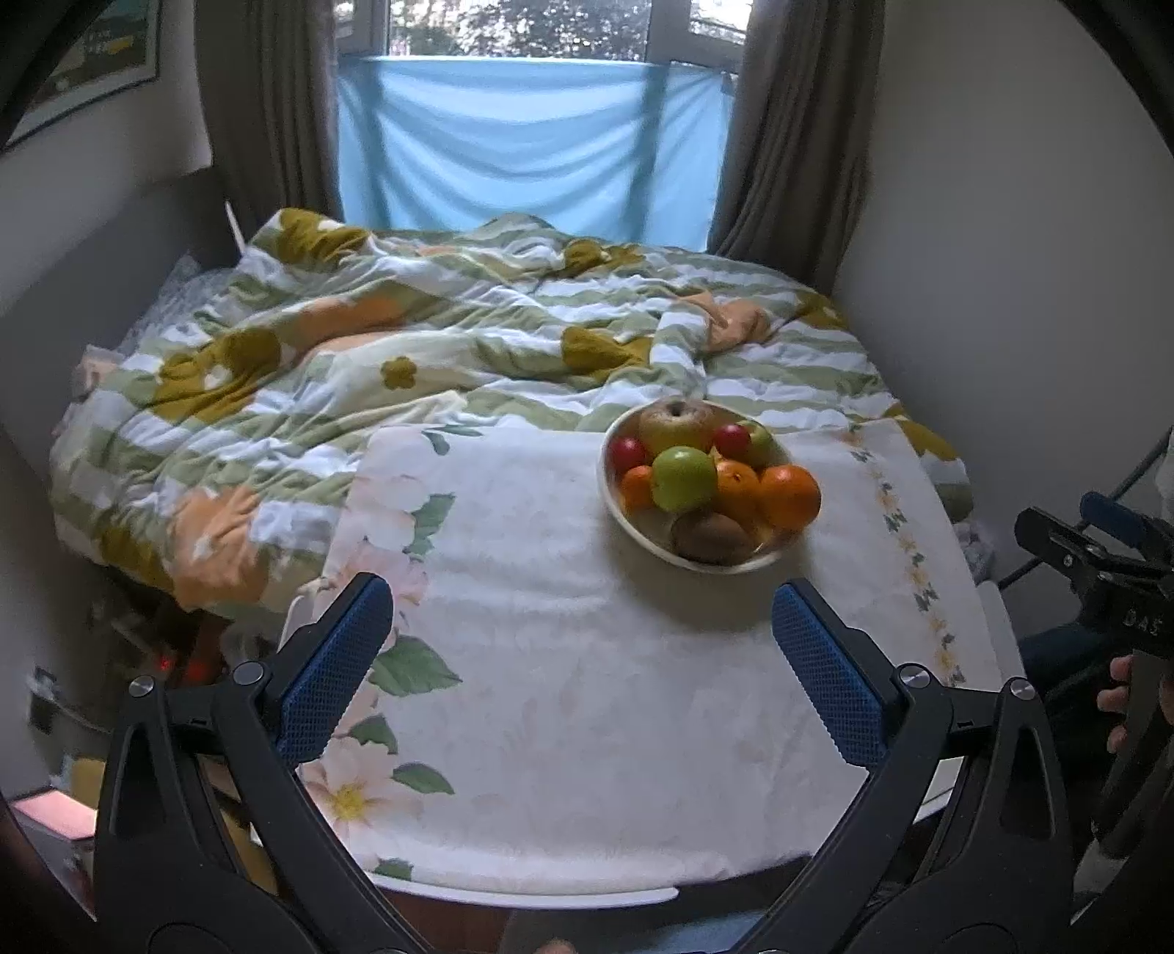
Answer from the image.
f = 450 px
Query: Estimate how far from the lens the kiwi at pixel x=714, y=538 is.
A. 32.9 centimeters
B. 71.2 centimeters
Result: A.
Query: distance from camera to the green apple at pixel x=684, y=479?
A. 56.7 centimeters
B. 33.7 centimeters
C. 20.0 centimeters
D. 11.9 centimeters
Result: B.
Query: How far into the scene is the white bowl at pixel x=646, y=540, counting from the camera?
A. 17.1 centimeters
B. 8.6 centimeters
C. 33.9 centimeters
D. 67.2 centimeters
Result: C.
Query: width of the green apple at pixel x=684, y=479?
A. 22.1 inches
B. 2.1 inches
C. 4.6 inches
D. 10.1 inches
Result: B.
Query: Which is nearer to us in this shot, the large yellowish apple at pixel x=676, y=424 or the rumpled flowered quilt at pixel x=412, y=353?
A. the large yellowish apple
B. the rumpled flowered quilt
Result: A.
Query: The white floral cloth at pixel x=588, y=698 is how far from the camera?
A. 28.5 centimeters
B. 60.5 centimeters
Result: A.
